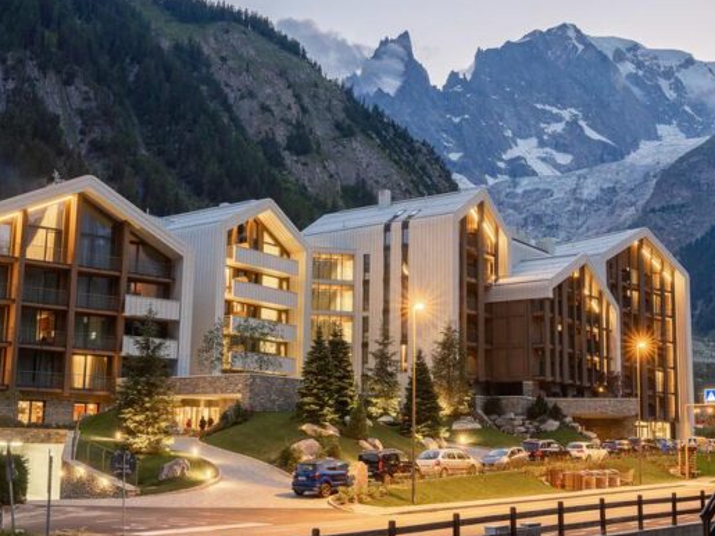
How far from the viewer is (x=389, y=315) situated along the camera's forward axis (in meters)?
76.1

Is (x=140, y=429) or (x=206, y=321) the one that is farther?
(x=206, y=321)

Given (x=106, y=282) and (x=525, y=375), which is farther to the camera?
(x=525, y=375)

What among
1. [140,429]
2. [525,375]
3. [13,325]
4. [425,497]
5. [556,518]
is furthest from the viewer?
[525,375]

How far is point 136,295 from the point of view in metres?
63.6

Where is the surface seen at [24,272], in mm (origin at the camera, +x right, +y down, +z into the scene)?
(-21259, 351, 58724)

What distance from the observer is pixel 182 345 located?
65.3m

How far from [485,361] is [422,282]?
9.17 m

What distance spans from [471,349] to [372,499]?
40.9 m

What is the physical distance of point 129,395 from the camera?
50.0m

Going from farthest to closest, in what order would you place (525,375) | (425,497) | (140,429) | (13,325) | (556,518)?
1. (525,375)
2. (13,325)
3. (140,429)
4. (425,497)
5. (556,518)

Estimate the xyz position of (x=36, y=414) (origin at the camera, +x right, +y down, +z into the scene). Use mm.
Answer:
(-20710, 9509, 59063)

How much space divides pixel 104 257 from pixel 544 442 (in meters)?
32.5

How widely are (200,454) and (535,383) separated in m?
34.6

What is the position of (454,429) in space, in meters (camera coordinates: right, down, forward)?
(7.03, 11.69, 64.65)

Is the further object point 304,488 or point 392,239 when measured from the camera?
point 392,239

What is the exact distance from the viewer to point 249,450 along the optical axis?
5219 cm

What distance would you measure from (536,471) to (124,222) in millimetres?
33518

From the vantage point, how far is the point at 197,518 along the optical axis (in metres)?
30.9

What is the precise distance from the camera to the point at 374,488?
38.0m

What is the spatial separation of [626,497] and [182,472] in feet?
67.7

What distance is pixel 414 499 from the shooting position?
36.6 metres

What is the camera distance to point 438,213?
248 ft
